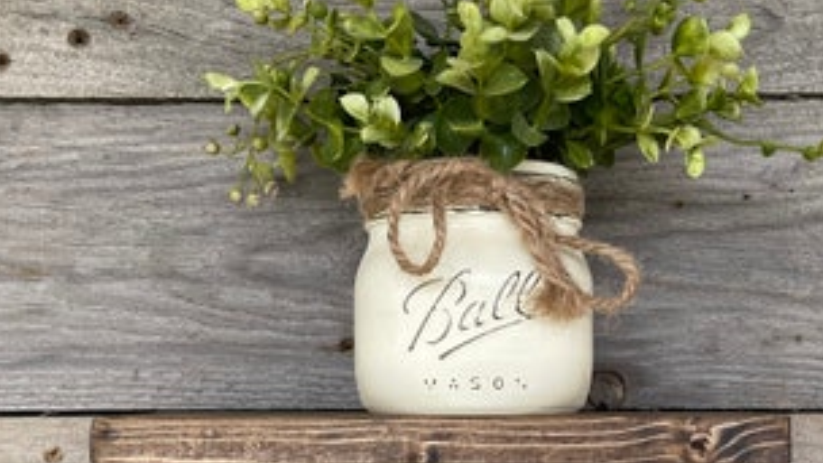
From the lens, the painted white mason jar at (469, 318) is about 66.2 centimetres away.
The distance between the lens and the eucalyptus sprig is 64.9 centimetres.
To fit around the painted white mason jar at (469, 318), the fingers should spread 8.1 centimetres.
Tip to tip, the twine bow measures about 10.7 centimetres.
